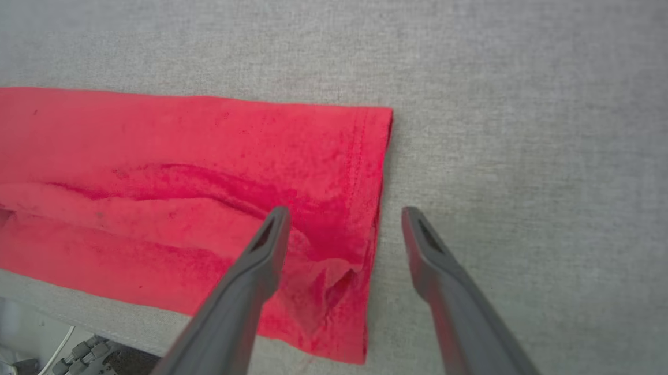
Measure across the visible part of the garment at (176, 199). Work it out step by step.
Actual span ≈ 12.9 cm
Endpoints: (169, 309), (183, 97)
Apparent span = sqrt((183 - 169)^2 + (309 - 97)^2) = 212 px
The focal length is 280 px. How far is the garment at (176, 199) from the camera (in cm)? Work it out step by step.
Distance = focal length * actual span / apparent span = 280 * 12.9 / 212 = 17.0 cm
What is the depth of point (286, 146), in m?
0.149
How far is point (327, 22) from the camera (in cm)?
15.7
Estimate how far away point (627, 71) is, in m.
0.122
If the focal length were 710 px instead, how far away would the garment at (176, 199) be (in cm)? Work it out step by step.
Distance = focal length * actual span / apparent span = 710 * 12.9 / 212 = 43.2 cm
